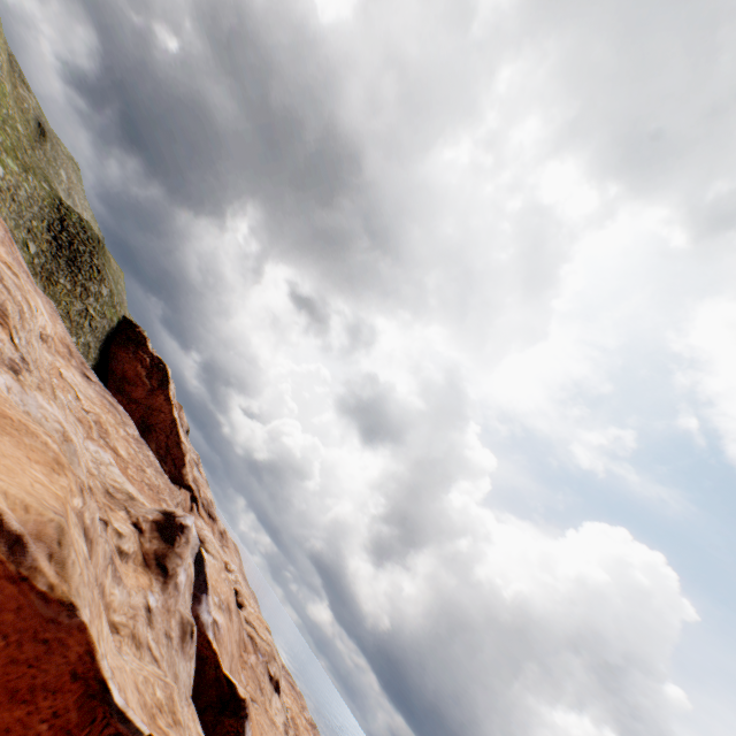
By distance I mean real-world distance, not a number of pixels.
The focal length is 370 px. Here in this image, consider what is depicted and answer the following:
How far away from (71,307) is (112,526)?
33.1 m

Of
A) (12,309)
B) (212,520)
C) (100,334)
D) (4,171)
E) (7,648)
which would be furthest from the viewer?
(212,520)

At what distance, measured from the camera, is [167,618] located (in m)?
19.7

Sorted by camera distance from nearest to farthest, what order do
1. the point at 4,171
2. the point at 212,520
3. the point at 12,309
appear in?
the point at 12,309 → the point at 4,171 → the point at 212,520

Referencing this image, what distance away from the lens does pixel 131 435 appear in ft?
110

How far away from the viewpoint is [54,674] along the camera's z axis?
25.1 ft

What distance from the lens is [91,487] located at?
18.9 metres

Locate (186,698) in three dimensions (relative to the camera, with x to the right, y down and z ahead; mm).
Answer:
(-9713, 17730, 19734)

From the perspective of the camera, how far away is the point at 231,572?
44406 millimetres

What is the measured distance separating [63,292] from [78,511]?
3911 centimetres

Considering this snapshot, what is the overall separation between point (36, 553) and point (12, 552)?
46cm

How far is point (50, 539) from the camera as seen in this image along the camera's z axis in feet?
26.4

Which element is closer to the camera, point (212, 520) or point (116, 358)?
point (116, 358)

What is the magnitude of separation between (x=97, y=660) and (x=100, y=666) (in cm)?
21

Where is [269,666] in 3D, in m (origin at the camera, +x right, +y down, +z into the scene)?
(-9.59, 29.12, 35.91)

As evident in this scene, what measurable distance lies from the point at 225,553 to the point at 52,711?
53.7 m

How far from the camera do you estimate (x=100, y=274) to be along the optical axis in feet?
153

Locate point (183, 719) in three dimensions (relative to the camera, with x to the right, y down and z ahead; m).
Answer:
(-7.48, 14.24, 14.91)

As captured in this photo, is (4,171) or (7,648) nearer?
(7,648)

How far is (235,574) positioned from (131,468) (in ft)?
75.8

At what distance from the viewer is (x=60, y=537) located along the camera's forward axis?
8320mm

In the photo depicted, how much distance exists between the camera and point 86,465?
2175 centimetres
